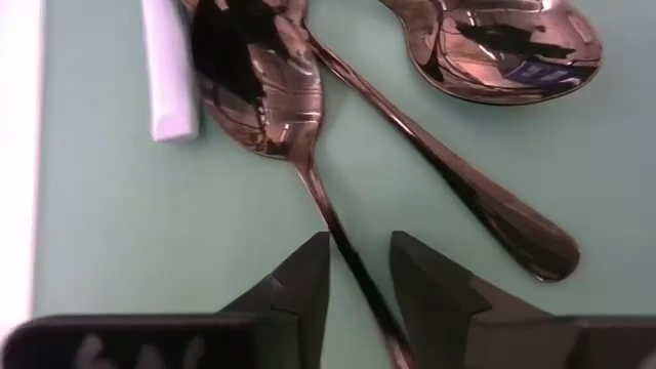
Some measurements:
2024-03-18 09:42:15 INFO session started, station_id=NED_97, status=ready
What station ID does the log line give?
The station ID is NED_97.
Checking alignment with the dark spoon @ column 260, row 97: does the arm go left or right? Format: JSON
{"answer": "left"}
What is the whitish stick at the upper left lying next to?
The bowl of a spoon
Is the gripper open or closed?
The gripper is open, with a gap between its two fingers.
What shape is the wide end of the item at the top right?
It is a rounded oval, like a shallow scoop.
